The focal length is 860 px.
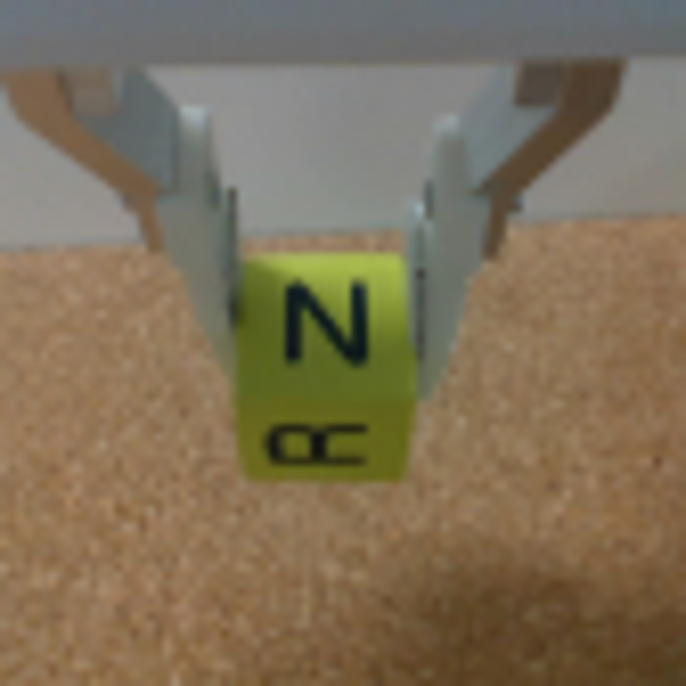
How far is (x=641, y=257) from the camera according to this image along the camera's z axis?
348mm

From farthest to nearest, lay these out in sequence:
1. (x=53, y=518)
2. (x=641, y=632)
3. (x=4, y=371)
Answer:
(x=4, y=371) > (x=53, y=518) > (x=641, y=632)

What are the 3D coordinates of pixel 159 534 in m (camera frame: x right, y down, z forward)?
(-0.059, 0.059, 0.265)

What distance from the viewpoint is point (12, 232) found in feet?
1.268

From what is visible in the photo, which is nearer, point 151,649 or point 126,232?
point 151,649

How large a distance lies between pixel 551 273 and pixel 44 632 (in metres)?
0.222

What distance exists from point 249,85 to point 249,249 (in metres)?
0.070

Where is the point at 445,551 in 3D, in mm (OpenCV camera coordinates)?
(27, 61, 252)

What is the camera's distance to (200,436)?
0.969 feet

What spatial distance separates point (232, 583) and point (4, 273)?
200mm

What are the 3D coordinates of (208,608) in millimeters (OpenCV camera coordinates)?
(-40, 75, 243)

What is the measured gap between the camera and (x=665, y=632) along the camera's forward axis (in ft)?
0.735

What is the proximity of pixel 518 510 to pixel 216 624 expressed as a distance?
0.094 meters

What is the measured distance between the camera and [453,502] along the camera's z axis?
0.265m

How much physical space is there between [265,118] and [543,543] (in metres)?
0.204

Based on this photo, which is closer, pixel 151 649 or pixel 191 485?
pixel 151 649

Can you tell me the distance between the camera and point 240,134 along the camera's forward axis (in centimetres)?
35.9

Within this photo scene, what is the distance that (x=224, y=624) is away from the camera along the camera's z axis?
239mm

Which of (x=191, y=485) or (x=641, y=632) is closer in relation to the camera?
(x=641, y=632)

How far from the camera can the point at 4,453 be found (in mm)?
294

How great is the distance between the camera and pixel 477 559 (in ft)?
0.817

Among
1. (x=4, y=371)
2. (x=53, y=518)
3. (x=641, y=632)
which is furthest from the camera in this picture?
(x=4, y=371)

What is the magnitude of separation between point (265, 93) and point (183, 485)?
0.163 m
